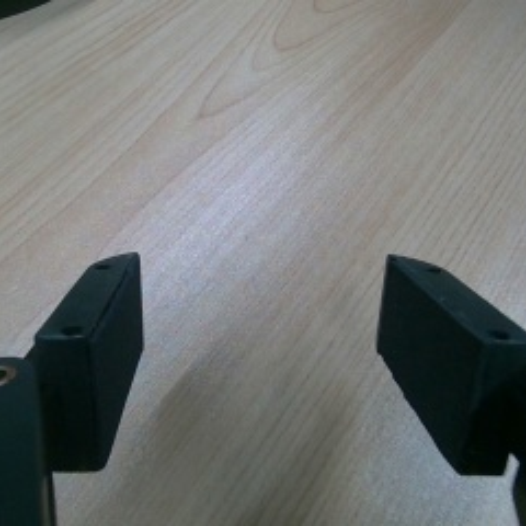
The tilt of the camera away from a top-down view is 30 deg.
